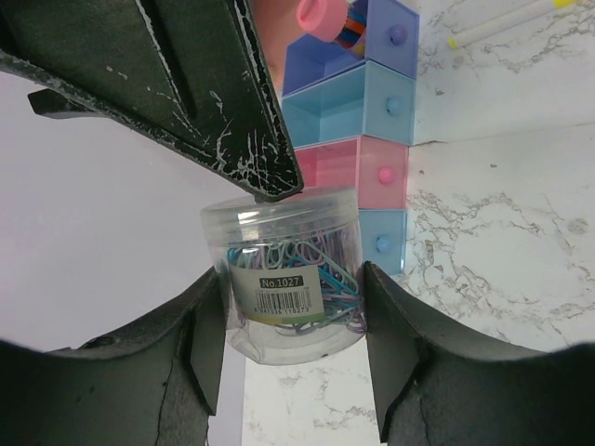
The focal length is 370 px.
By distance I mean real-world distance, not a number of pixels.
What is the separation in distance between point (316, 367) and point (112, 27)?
52.2cm

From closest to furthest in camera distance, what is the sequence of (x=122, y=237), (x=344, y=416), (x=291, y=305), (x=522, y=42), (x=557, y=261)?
(x=291, y=305) → (x=557, y=261) → (x=522, y=42) → (x=344, y=416) → (x=122, y=237)

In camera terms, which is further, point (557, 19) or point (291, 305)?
point (557, 19)

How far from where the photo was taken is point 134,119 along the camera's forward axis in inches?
3.70

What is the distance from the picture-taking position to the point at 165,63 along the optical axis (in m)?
0.09

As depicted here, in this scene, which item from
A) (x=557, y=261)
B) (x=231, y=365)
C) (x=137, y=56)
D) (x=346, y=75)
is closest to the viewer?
(x=137, y=56)

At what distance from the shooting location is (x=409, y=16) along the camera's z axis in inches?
15.62

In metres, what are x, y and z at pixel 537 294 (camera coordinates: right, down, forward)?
(0.195, 0.058, 0.299)

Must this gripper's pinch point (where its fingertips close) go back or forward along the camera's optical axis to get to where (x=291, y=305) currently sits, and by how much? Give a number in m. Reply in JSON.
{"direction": "back", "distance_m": 0.035}

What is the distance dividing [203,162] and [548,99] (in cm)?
31.4

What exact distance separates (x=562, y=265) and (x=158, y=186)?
1.843 feet

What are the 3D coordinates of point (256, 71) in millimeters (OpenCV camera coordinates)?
(-13, -41, 98)

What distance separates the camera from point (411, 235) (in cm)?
40.5

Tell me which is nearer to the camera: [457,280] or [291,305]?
[291,305]

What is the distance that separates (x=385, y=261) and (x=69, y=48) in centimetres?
35.0

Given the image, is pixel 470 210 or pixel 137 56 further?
pixel 470 210

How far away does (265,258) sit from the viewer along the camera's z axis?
0.11 meters

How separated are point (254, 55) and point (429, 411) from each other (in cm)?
9.2

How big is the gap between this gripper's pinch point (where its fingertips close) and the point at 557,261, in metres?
0.25

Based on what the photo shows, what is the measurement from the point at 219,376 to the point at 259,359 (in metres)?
0.01

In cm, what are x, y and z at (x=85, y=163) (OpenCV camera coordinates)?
(-32.8, -9.1, 54.5)

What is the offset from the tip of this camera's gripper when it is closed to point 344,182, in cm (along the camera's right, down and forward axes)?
(5.8, -7.5, 34.5)

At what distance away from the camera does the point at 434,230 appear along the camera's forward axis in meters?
0.38

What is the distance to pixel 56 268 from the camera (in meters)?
0.53

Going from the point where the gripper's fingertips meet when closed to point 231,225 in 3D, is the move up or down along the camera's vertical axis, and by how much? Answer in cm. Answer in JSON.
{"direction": "up", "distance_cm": 1.8}

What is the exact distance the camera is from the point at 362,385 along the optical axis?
46.0cm

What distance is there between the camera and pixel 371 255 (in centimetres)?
38.2
